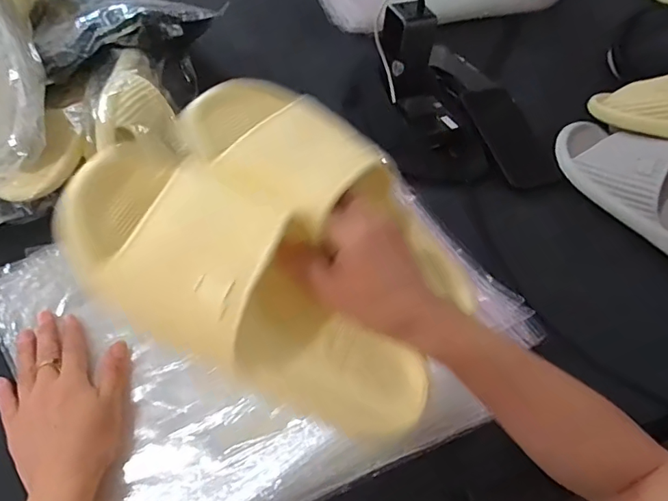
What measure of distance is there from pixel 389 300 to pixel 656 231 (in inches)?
15.60

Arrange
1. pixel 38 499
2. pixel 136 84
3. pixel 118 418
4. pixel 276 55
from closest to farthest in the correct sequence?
pixel 38 499
pixel 118 418
pixel 136 84
pixel 276 55

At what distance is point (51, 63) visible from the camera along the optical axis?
1.787 ft

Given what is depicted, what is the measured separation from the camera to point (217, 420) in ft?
1.281

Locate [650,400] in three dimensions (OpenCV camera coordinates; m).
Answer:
(0.280, 0.132, 0.435)

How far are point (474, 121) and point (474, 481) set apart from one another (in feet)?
2.830

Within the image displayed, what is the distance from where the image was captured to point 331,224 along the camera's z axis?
1.061 ft

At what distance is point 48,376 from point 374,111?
0.478 metres

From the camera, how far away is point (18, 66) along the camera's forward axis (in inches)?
17.41

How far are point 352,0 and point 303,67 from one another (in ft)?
0.477

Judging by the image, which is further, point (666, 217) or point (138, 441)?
point (666, 217)

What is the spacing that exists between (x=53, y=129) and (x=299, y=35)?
0.449m

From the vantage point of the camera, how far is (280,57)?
0.807 m

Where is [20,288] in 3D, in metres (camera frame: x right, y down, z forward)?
(-0.284, 0.034, 0.444)

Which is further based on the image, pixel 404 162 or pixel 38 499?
pixel 404 162

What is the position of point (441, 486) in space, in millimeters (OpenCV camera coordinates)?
(247, 545, 1131)

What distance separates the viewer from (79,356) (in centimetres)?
41.7

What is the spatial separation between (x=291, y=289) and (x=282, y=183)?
2.83 inches

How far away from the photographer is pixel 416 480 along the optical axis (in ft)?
3.731

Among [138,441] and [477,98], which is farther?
[477,98]

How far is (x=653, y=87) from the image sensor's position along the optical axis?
0.584 m

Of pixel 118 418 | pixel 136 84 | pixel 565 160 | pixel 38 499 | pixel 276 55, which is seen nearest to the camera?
pixel 38 499

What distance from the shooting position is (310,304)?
1.057 feet
